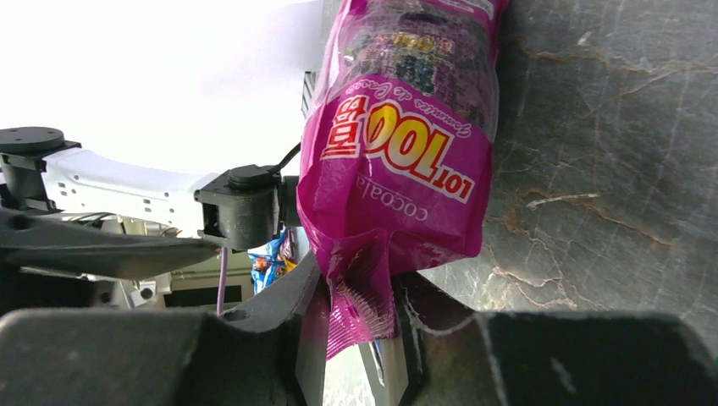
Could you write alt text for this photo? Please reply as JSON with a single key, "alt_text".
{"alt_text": "A dark robot gripper pinching the end of a shiny magenta snack package above a scratched grey surface, with a white and black robot arm at the left."}
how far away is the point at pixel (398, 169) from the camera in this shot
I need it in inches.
4.0 inches
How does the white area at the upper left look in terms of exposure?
Very bright and washed out.
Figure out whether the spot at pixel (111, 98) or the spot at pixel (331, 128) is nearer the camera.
the spot at pixel (331, 128)
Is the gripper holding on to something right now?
Yes, it is.
